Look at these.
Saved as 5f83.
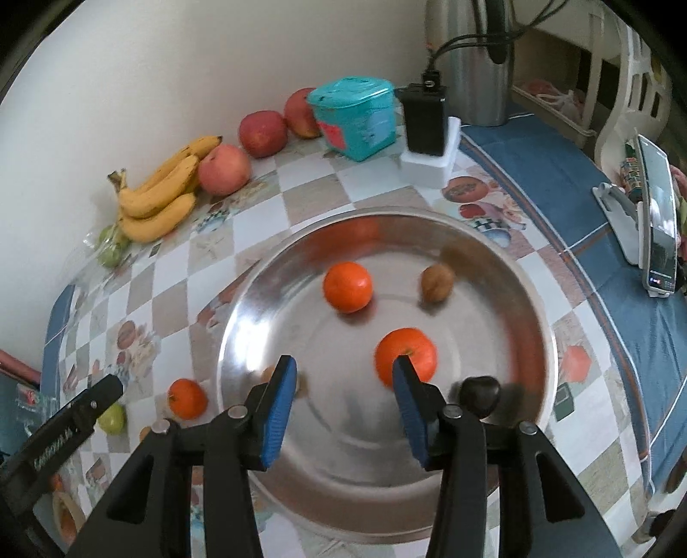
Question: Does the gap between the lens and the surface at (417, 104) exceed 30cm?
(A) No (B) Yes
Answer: A

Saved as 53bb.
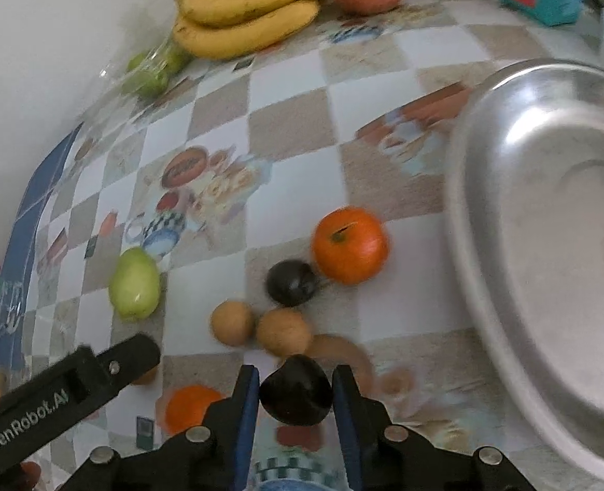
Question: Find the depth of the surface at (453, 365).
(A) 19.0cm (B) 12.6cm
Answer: B

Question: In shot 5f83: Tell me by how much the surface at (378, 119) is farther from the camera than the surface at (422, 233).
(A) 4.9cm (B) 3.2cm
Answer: A

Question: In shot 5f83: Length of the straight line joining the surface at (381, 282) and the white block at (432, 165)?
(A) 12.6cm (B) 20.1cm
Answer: A

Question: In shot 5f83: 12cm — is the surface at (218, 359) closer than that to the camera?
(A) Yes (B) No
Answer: B

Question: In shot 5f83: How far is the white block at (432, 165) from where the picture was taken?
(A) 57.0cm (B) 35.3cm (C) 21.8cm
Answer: C

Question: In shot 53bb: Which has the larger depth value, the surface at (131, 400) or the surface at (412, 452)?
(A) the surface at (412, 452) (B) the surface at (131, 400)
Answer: B

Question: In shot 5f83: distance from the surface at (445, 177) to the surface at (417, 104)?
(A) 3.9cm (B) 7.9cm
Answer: B

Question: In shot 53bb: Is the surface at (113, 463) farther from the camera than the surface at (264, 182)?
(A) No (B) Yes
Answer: A

